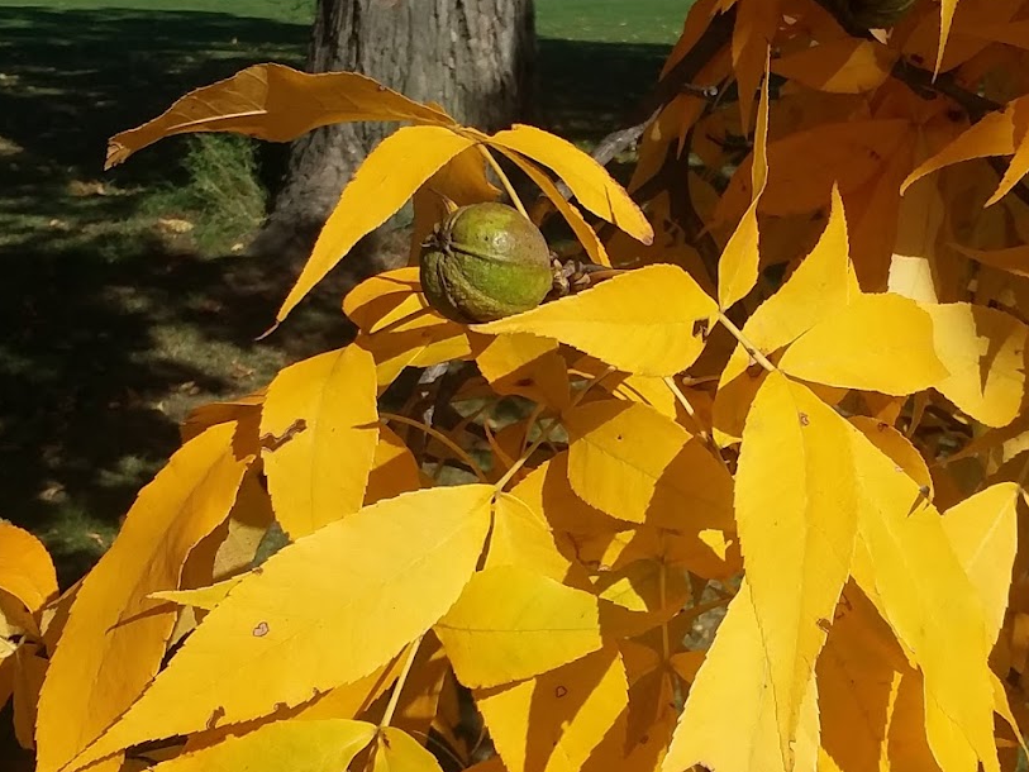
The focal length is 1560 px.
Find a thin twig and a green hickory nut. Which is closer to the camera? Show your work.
Thin twig: at (976, 112), depth ≈ 61.0 cm
Green hickory nut: at (485, 263), depth ≈ 53.0 cm
Comparison: 53.0 < 61.0
Closer: green hickory nut
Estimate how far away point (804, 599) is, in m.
0.41
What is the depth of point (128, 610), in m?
0.50
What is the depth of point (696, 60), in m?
0.72
